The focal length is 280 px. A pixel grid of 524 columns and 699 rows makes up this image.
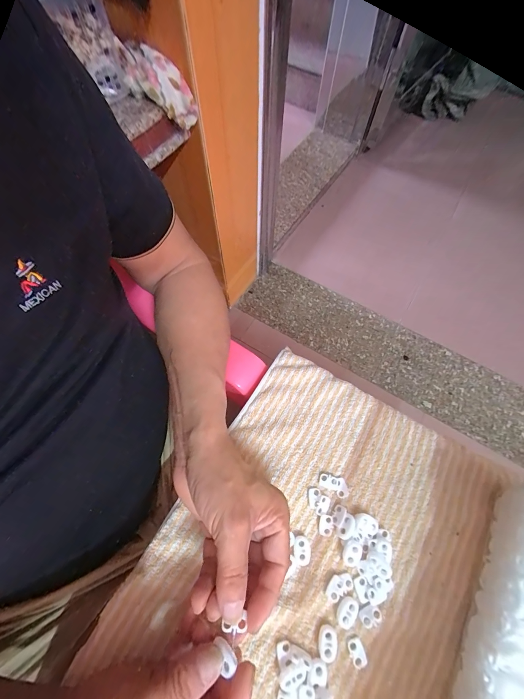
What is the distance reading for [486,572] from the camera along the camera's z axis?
0.776ft

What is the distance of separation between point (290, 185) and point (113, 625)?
1327mm

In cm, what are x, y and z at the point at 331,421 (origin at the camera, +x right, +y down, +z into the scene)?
(7.9, 8.2, 31.1)

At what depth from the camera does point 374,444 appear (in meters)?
0.302

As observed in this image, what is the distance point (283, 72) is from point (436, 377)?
0.874 metres

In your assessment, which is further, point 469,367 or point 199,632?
point 469,367

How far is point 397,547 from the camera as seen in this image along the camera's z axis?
263 millimetres

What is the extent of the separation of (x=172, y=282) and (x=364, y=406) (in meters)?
0.264

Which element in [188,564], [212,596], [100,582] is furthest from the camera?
[100,582]

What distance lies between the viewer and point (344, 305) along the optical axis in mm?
974

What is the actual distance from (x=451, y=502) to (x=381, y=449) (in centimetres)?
8.1

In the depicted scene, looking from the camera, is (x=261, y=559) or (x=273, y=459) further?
(x=273, y=459)

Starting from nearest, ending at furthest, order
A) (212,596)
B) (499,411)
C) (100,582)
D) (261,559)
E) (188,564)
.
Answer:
(212,596) → (261,559) → (188,564) → (100,582) → (499,411)

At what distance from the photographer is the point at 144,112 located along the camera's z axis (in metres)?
0.379

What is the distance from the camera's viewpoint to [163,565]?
0.250m

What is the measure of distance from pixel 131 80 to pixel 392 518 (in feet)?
2.041

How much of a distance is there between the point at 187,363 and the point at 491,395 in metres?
0.988

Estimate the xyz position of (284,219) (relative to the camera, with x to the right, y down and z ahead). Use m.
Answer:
(0.085, -0.495, 1.047)

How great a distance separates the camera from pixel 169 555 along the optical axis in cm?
25.5

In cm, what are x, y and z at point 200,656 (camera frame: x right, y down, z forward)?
(-4.2, 20.9, 18.7)

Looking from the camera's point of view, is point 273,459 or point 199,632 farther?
point 273,459

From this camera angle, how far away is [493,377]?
34.99 inches

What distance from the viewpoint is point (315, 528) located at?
0.267 meters
